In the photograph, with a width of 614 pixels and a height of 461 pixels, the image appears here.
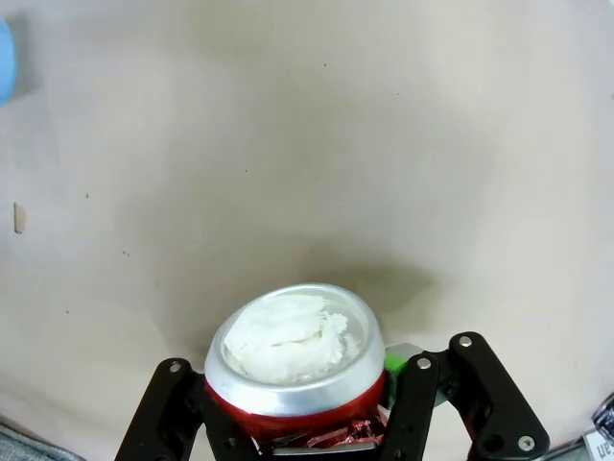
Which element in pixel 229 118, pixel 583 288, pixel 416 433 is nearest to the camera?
pixel 416 433

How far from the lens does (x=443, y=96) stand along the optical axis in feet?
0.339

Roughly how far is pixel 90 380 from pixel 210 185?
114 mm

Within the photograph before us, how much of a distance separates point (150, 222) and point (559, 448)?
0.499 meters

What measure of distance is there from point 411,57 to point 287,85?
40 mm

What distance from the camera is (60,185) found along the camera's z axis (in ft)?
0.314

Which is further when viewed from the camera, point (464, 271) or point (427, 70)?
point (464, 271)

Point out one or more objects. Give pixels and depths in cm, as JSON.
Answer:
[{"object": "red can", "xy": [293, 356], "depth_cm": 9.1}]

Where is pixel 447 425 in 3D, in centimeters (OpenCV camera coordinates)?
(9.2, 12.4, 19.1)

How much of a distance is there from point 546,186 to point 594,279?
0.300 ft

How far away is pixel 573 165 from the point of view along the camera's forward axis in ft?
0.401

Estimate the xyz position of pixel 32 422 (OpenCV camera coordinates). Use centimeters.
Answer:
(-17.1, 11.6, 14.3)

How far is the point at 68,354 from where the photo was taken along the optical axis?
0.125m

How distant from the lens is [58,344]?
121mm

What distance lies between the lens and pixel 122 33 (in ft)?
0.263

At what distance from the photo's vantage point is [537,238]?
135 millimetres

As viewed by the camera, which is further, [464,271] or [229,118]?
[464,271]

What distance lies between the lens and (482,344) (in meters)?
0.106
